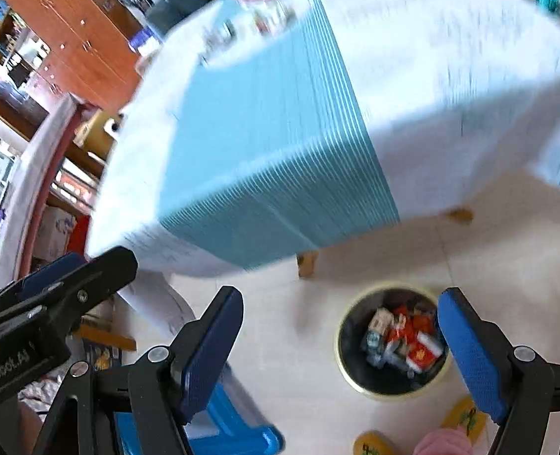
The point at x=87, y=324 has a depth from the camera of 127.0 cm.
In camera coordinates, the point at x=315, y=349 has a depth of 80.7 cm.
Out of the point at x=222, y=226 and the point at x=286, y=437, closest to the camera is the point at x=222, y=226.
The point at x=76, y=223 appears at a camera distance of 141.4 cm.
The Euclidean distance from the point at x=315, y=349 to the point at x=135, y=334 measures 92.8 cm.
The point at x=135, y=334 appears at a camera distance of 126.7 cm.
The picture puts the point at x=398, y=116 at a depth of 20.6 cm.
